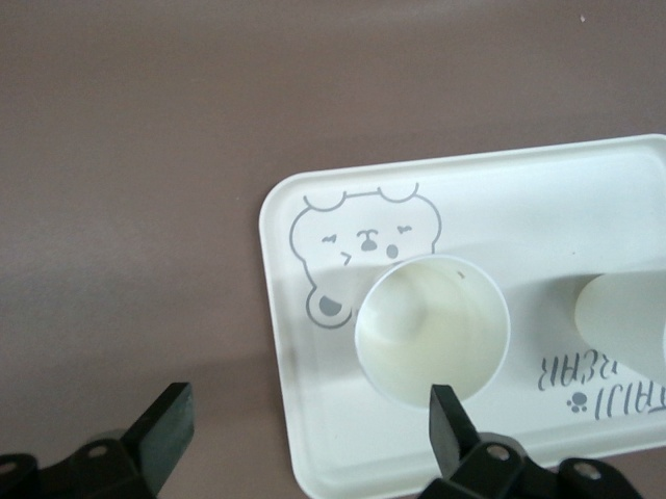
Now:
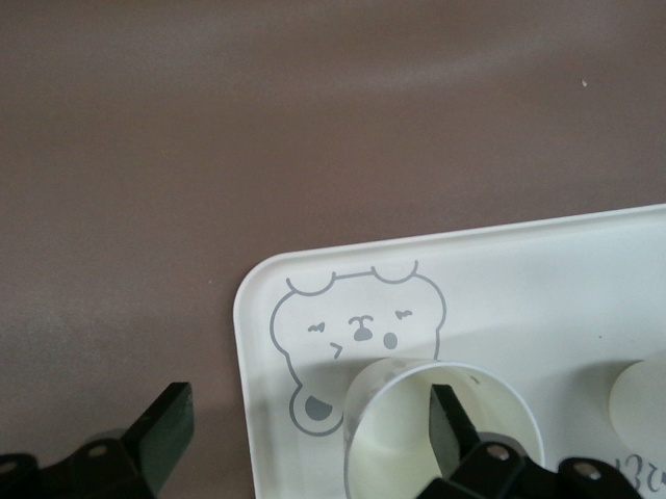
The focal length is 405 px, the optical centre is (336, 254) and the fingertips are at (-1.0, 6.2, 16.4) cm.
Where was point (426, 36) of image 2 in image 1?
out of view
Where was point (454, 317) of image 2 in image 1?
[448, 233]
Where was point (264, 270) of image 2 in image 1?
[284, 189]
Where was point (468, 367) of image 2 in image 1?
[455, 259]
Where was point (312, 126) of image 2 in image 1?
[326, 58]
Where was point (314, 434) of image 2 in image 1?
[327, 327]
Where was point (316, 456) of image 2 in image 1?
[329, 346]
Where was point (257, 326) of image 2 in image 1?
[279, 237]
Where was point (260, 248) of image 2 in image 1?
[281, 169]
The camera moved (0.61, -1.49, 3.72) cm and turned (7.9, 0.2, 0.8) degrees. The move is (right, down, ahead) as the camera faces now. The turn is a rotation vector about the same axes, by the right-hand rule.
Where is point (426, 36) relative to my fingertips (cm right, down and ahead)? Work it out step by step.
Same point in image 1: out of view, so can't triangulate
Depth by eye ≈ 26.1 cm
Right of the camera ≈ 5.9 cm
Down from the camera ≈ -14.2 cm
From the fingertips = (right, down, depth) - fingertips = (5.9, -14.2, 26.1) - (-1.0, 6.2, 16.4) = (6.9, -20.4, 9.7) cm
Between the fingers? no
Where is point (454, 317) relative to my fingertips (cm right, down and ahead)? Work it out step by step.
Same point in image 1: (448, 233)
Lens distortion: small
With the camera's turn undone = (448, 233) rotated by (-7.9, -0.2, -0.8) degrees = (447, 287)
Disparity in y = 287 - 317 = -30 px
Pixels from centre = 287 - 254 = 33 px
Depth = (focal length × move down - pixels from centre × move ahead) / disparity = (405 × (-1.49) - 33 × 3.72) / (-30) = (-603.45 - 122.76) / (-30) = -726.21 / (-30) = 24.2 cm
Right of the camera = (x - centre x) × depth / focal length = (454 - 336) × 24.2 / 405 = 7.1 cm
Down from the camera = (y - centre y) × depth / focal length = (317 - 254) × 24.2 / 405 = 3.8 cm
From the fingertips = (right, down, depth) - fingertips = (7.1, 3.8, 24.2) - (-1.0, 6.2, 16.4) = (8.1, -2.4, 7.8) cm
Between the fingers? no
